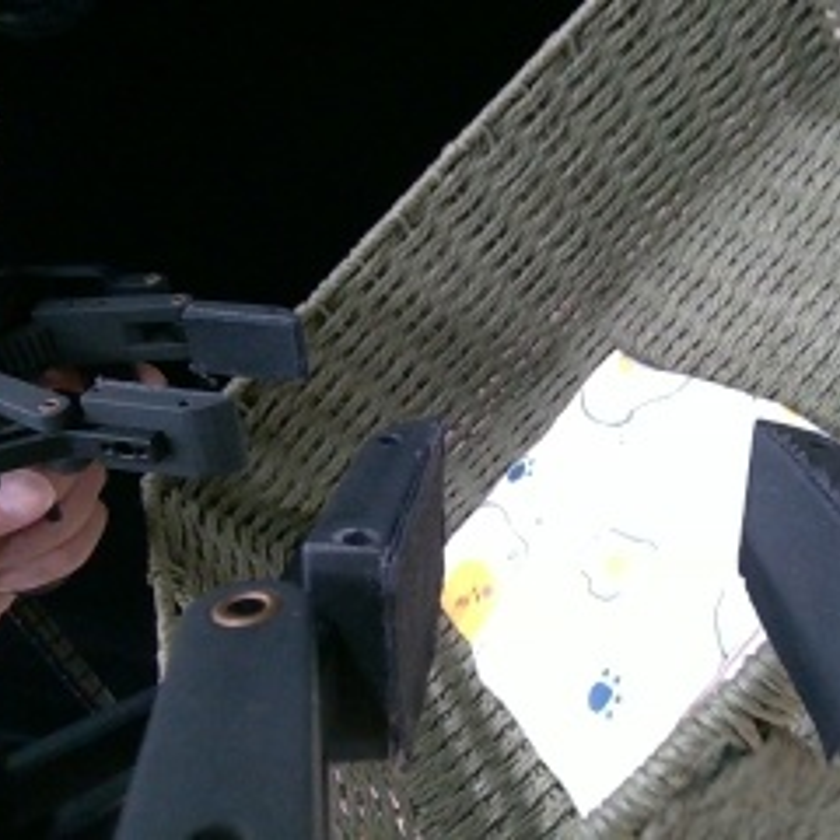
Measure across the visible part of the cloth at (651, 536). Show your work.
Physical span ≈ 15.2 cm
Edges: (504, 705), (772, 400)
Span in pixels = √((772 - 504)² + (705 - 400)²) = 406 px
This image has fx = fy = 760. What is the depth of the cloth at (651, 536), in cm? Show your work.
Depth = focal length · physical span / span in pixels = 760 · 15.2 / 406 = 28.5 cm
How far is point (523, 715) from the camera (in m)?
0.28
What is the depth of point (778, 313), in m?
0.32
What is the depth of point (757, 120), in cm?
38.1
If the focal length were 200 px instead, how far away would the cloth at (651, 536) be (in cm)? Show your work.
Depth = focal length · physical span / span in pixels = 200 · 15.2 / 406 = 7.5 cm
